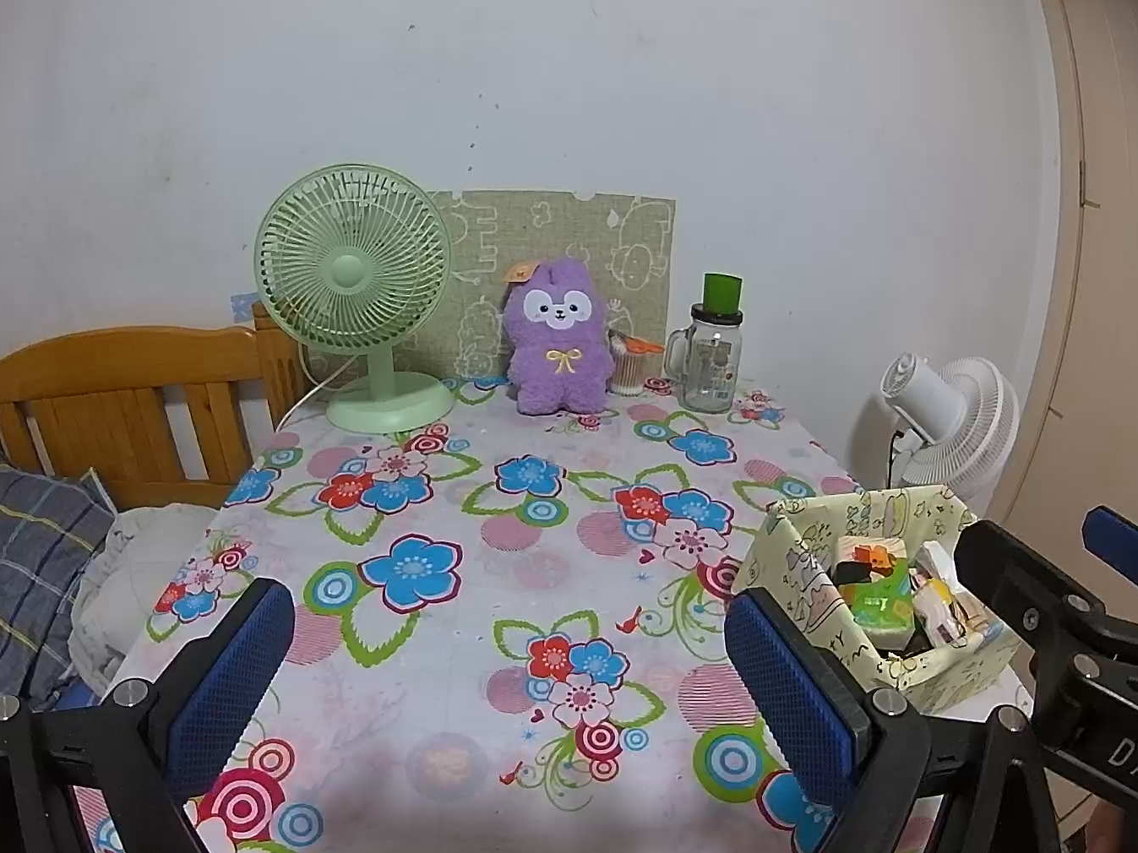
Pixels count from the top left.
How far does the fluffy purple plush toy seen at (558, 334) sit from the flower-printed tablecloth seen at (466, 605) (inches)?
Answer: 15.4 inches
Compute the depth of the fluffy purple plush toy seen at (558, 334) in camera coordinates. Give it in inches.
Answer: 25.8 inches
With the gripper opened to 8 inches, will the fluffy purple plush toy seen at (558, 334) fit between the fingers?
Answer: Yes
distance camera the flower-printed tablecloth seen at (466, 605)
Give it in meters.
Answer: 0.376 meters
